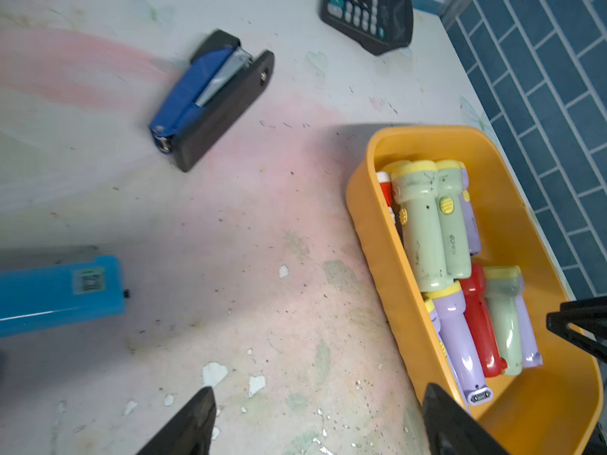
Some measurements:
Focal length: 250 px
(1) can u tell if the blue-and-black stapler at x=225, y=79 is left or right of gripper
Answer in JSON.
Solution: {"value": "left"}
(2) what depth is the blue-and-black stapler at x=225, y=79 at
(Unit: millimetres) A rough figure will do. Answer in JSON.
Solution: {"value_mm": 244}
